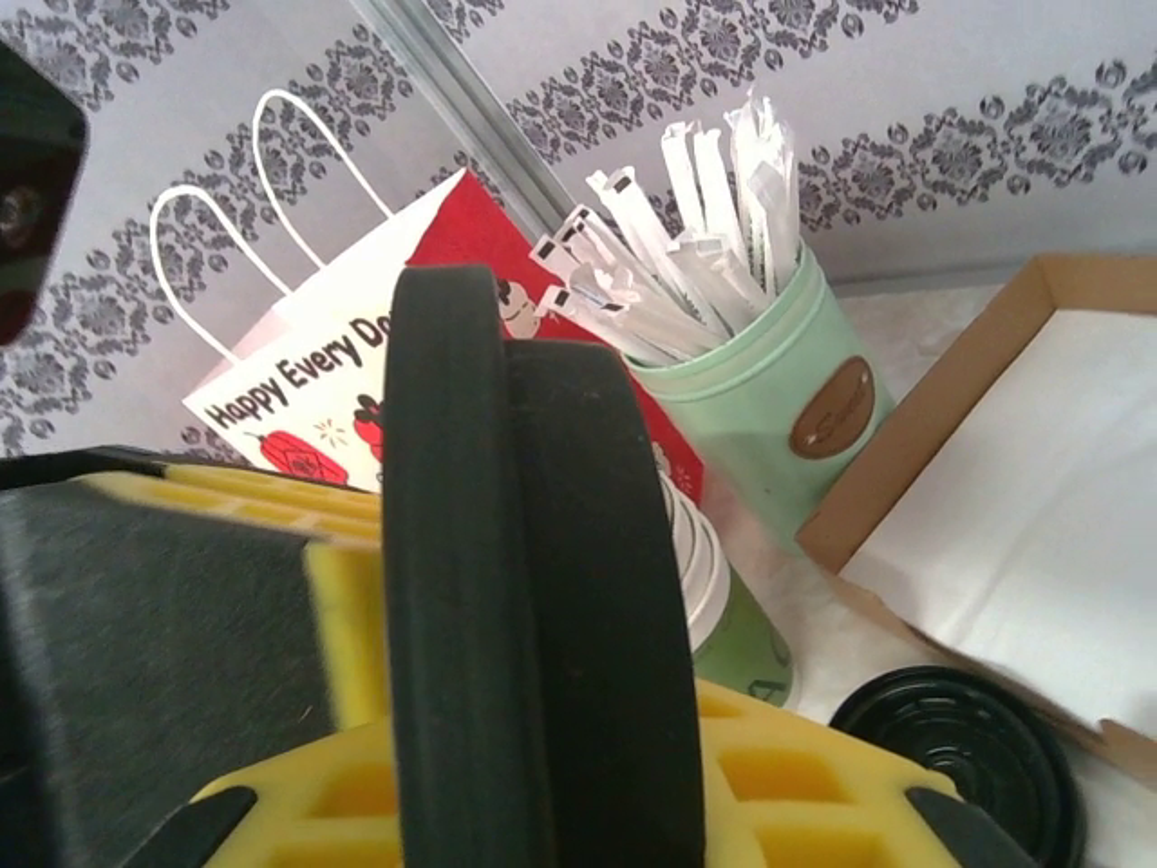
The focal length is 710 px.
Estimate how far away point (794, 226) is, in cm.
30.2
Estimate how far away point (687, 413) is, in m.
0.353
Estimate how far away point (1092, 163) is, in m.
0.410
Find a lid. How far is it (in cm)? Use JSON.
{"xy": [946, 718], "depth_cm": 27.9}
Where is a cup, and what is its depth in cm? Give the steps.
Position in the image: (781, 405)
Edges: (706, 459), (864, 358)
Apparent size = sqrt((864 - 706)^2 + (459 - 358)^2) = 188 px
Actual size ≈ 9.3 cm
Depth = focal length * actual size / apparent size = 710 * 9.3 / 188 = 35.1 cm
